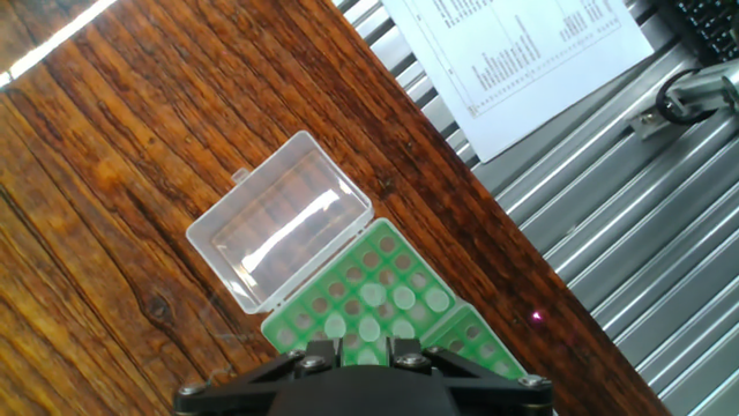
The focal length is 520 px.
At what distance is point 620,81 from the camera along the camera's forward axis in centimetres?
53.5

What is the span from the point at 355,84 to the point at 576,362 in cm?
35.9

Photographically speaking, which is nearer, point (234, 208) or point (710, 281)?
point (234, 208)

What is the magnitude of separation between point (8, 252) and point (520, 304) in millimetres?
491

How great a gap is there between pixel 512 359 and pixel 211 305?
281mm

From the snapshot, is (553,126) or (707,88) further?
(553,126)

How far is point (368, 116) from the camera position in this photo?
51.0cm

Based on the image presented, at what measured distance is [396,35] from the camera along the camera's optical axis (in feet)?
1.676

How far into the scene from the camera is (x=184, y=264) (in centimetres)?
49.7

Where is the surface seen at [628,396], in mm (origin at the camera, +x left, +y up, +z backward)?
(-265, -201, -543)

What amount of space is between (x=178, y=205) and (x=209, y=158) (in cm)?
5.3

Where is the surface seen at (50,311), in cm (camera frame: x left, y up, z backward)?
(30.1, -10.1, -48.7)

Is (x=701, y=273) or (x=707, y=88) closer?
(x=707, y=88)

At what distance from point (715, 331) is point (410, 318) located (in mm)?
382

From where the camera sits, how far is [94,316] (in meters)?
0.491

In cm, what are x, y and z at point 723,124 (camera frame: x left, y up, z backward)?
(-36.7, 8.3, -54.8)

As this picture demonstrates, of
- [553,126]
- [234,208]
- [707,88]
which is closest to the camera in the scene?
[234,208]

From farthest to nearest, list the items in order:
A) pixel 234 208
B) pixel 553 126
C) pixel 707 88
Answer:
pixel 553 126 → pixel 707 88 → pixel 234 208

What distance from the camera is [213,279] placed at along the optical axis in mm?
500

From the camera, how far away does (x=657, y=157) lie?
1.779 feet

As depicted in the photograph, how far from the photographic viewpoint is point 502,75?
52.1cm

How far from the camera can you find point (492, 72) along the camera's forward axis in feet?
1.705

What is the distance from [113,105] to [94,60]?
4.4 cm
